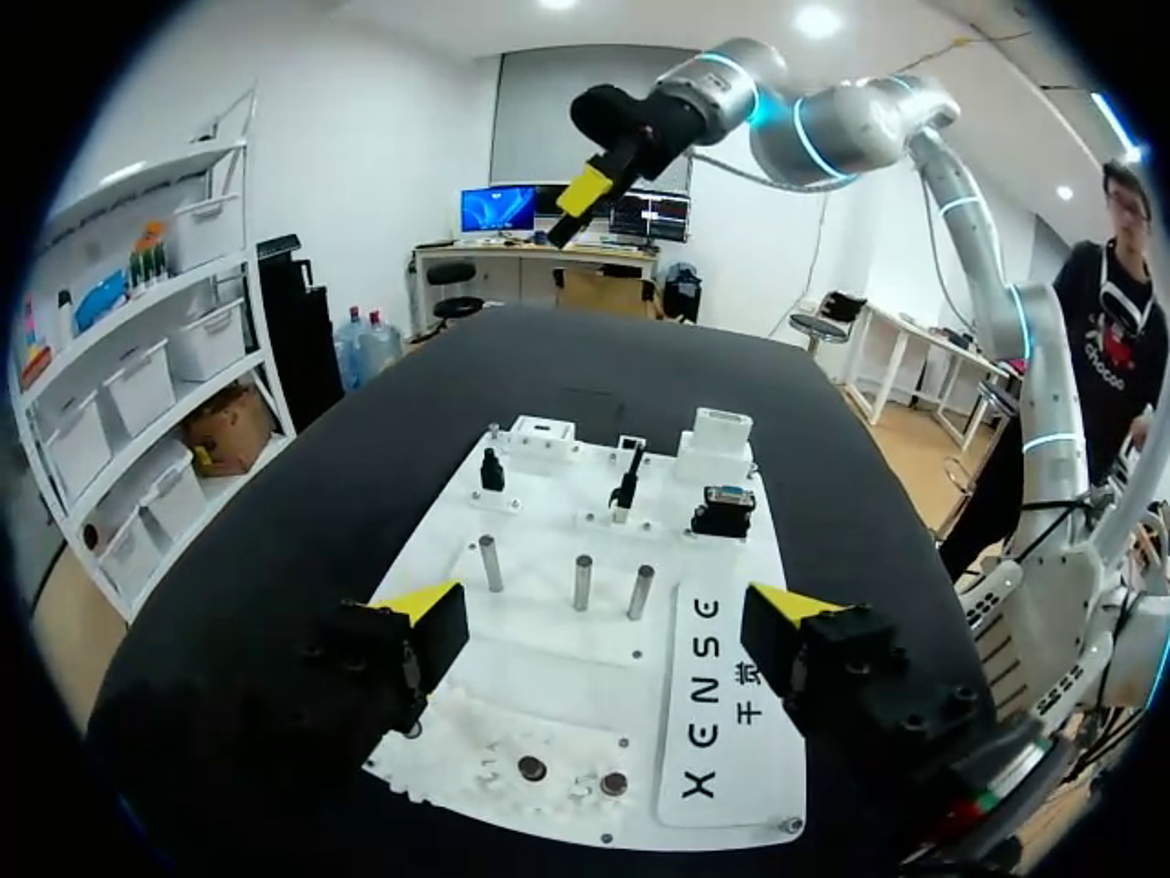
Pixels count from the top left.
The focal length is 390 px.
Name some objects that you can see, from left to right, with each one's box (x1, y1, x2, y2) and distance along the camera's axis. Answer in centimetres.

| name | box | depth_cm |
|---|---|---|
| white assembly board | [366, 417, 806, 851] | 16.4 |
| white desk | [410, 241, 658, 335] | 241.8 |
| computer monitor | [461, 187, 536, 232] | 249.7 |
| metal peg | [479, 534, 505, 593] | 18.5 |
| black connector | [481, 448, 505, 492] | 25.7 |
| metal peg | [572, 554, 592, 611] | 17.9 |
| computer monitor | [611, 192, 689, 243] | 249.5 |
| metal peg | [627, 565, 654, 620] | 17.5 |

